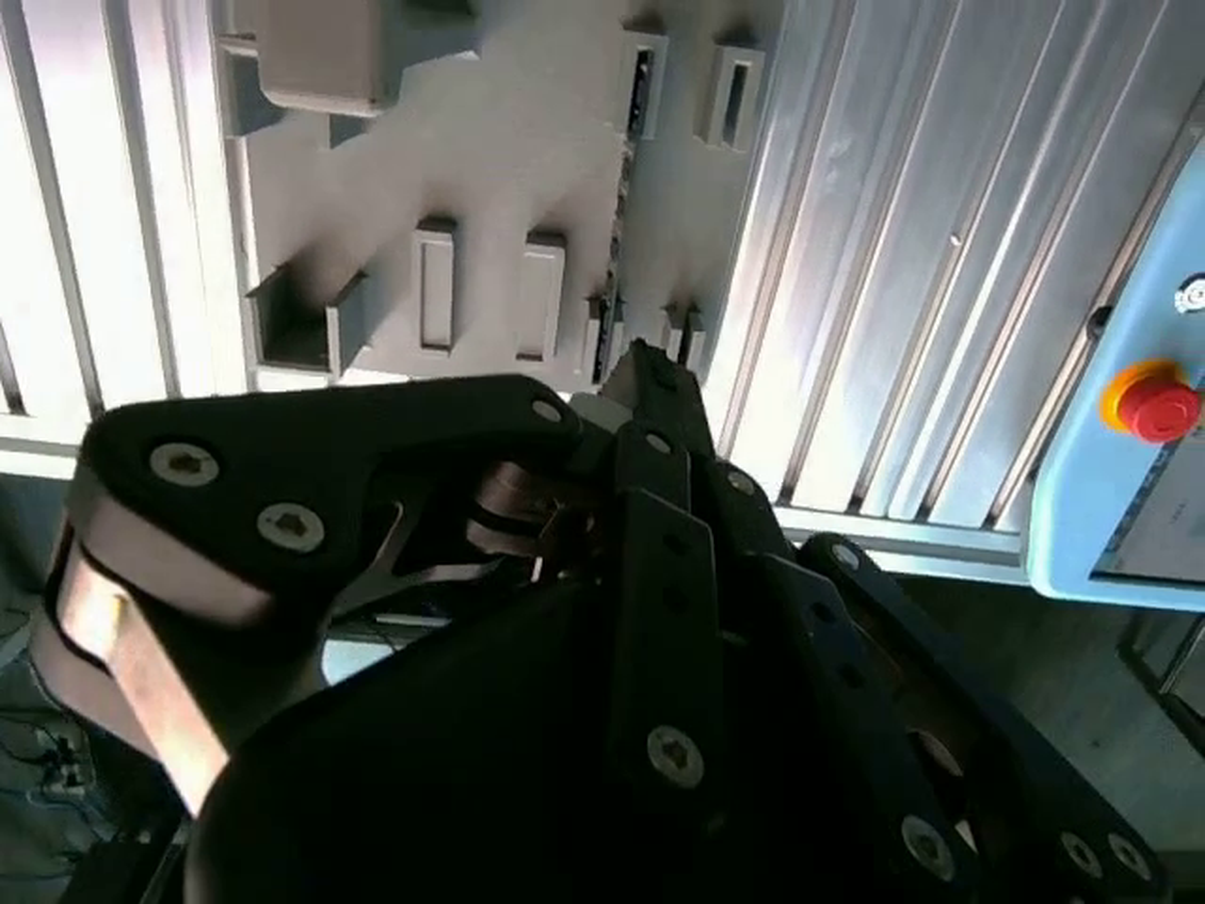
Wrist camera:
The width of the grey holder block at (729, 104) is 1.8 cm.
Measured from the camera, the grey holder block at (729, 104) is 28.3 cm away.
